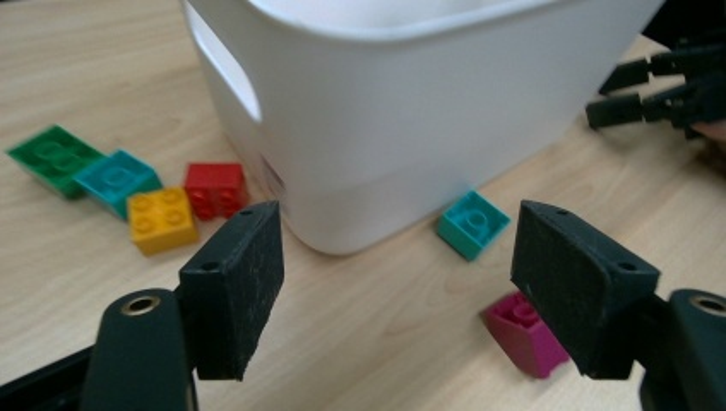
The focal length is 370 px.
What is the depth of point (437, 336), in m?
0.207
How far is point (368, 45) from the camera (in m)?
0.106
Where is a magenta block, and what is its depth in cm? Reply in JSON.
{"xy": [517, 329], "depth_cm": 18.7}
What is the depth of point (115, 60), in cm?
32.1
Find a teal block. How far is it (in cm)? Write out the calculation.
Pixel: (473, 223)
Edges: (453, 245), (489, 204)
Apparent span = √((489 - 453)² + (245 - 204)²) = 55 px
Real span ≈ 3.6 cm
Depth = focal length · real span / apparent span = 370 · 3.6 / 55 = 24.2 cm
